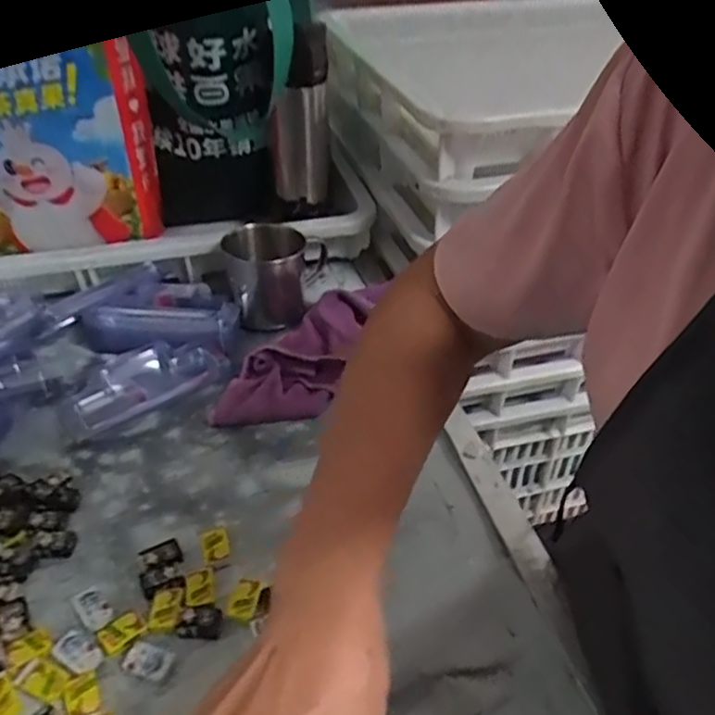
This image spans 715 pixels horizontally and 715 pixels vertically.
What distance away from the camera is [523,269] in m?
0.321

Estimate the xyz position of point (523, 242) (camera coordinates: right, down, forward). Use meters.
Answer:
(0.083, -0.057, 0.317)

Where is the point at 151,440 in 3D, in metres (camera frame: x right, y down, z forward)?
(-0.168, 0.067, 0.519)

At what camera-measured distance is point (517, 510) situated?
0.465 meters

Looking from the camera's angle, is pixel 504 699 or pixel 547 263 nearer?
pixel 547 263

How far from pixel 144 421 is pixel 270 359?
11.7 centimetres

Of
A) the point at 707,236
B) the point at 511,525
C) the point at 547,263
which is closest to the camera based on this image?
the point at 707,236

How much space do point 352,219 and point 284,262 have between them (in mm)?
129

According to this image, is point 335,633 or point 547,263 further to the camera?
point 547,263

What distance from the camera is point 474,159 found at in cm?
55.8

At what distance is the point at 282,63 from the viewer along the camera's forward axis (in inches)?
21.22

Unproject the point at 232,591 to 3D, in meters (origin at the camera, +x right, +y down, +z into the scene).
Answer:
(-0.079, 0.149, 0.406)

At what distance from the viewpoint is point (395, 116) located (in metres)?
0.652

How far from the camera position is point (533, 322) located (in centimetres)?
34.4

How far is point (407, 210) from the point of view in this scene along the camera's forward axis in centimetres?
73.4

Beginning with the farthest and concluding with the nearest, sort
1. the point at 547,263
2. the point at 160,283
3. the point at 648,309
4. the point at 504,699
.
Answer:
the point at 160,283, the point at 504,699, the point at 547,263, the point at 648,309

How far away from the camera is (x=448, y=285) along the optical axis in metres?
0.361

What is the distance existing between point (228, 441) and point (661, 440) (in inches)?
13.51

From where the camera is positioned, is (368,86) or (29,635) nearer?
(29,635)

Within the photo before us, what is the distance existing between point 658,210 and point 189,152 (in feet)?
1.684

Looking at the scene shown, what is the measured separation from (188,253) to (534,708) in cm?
51.7

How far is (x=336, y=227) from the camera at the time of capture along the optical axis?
0.687 m

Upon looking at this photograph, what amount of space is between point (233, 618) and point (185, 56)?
0.450 m
